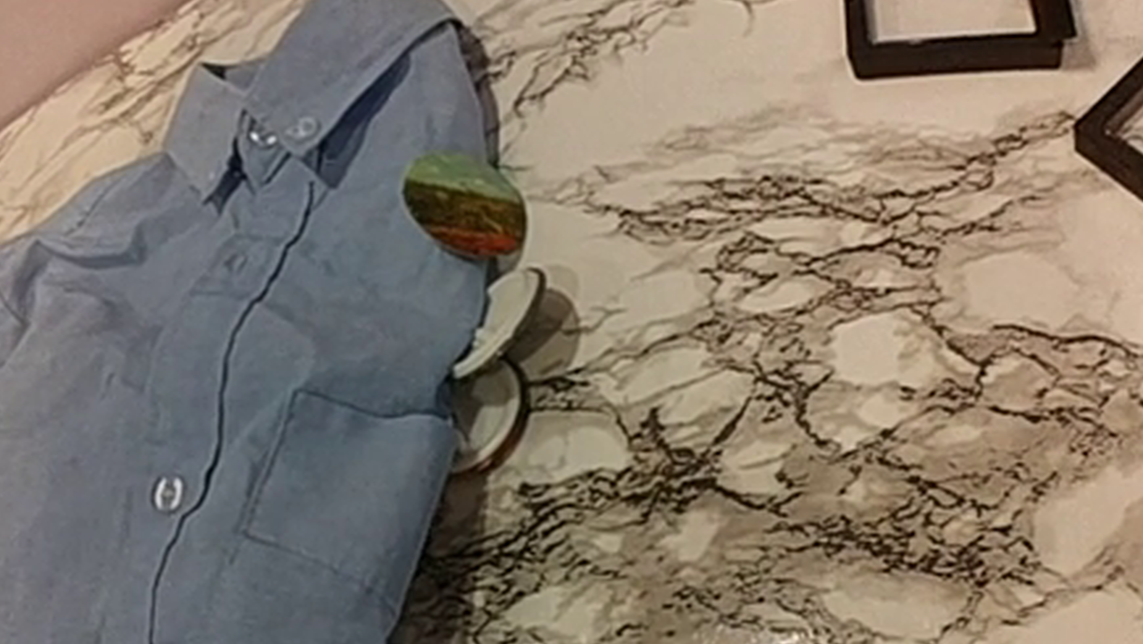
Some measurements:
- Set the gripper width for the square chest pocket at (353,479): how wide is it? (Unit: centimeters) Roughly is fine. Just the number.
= 5
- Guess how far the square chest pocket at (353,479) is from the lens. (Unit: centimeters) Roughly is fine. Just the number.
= 24
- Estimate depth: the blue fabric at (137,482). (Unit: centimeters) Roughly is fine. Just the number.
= 27
